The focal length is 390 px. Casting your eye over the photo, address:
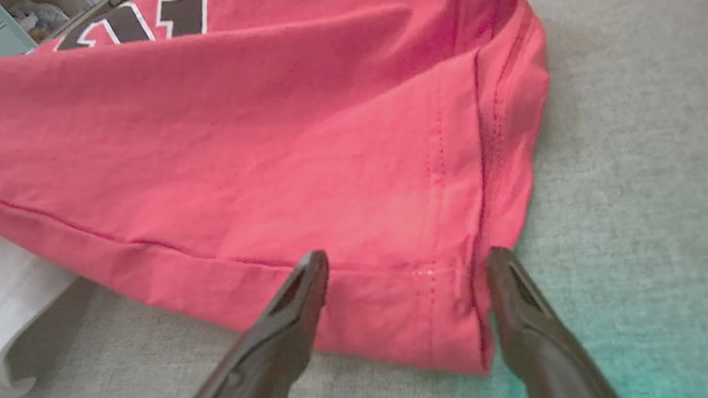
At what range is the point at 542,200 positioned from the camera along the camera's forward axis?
11.4cm

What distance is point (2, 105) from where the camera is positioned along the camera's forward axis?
0.611 ft

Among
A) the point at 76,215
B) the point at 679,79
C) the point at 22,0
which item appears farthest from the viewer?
the point at 22,0

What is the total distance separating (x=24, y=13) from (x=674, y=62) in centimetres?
287.6

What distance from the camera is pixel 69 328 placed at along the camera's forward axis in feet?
0.524

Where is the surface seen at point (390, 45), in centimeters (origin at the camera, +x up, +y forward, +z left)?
(6.6, 17.4, -1.6)

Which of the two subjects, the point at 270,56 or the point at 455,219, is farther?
the point at 270,56

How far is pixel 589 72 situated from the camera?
0.144m

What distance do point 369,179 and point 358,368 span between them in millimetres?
64

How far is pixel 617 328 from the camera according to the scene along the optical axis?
85 millimetres

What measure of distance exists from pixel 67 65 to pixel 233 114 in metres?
0.071

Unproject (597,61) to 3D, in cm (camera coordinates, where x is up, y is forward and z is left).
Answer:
(5.4, 14.6, -9.4)

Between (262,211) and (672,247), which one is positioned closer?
(672,247)

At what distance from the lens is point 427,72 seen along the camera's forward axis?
0.156 meters

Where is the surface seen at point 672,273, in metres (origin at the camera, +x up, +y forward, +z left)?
(-0.018, 0.087, -0.079)

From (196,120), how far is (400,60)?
9.1 cm

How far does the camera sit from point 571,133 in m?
0.127

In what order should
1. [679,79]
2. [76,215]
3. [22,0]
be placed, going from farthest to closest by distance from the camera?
[22,0] → [76,215] → [679,79]

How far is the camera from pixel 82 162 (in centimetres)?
17.4

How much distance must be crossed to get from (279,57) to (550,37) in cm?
11.8

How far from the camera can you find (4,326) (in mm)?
146

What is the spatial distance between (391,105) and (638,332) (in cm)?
11.3

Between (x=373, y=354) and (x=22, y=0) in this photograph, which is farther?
(x=22, y=0)
